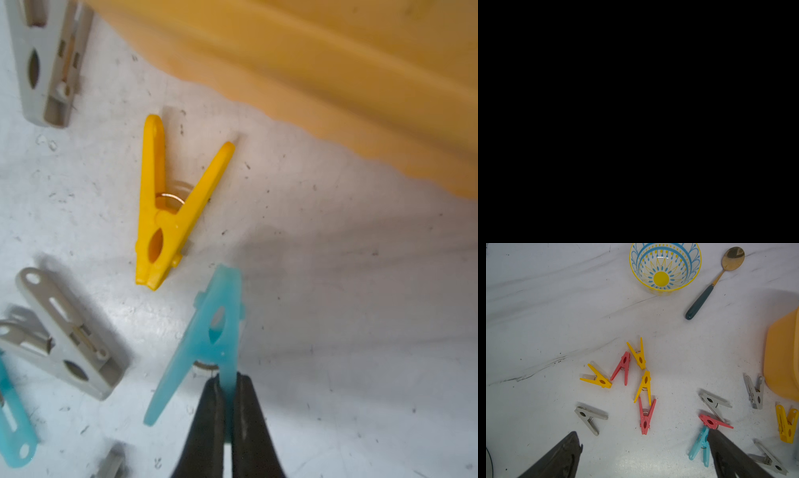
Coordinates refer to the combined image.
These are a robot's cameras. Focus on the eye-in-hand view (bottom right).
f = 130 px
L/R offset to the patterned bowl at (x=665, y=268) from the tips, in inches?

2.0 inches to the right to line up with the patterned bowl at (x=665, y=268).

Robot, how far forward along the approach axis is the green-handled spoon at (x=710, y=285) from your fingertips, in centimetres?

About 23.3 centimetres, forward only.

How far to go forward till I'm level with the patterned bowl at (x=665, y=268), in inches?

Still 9.9 inches.

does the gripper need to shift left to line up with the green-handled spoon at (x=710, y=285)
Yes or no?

no

